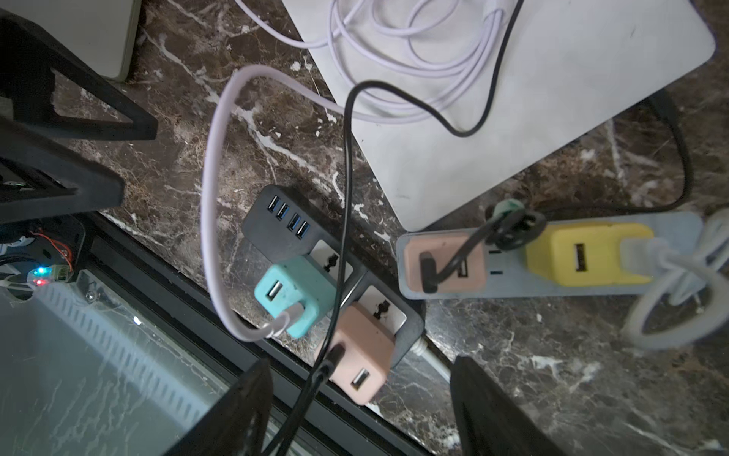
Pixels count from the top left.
TCP-closest the teal charger at pixel (291, 292) or the grey power strip at pixel (509, 276) ... the teal charger
side offset the black power strip at pixel (283, 225) ... 6.4 cm left
the pink charger at pixel (362, 352) sideways distance from gripper ... 0.1 cm left
end effector to the pink charger at pixel (362, 352) axial ... 3.5 cm
measured depth of the black power strip at pixel (283, 225) ... 20.2 cm
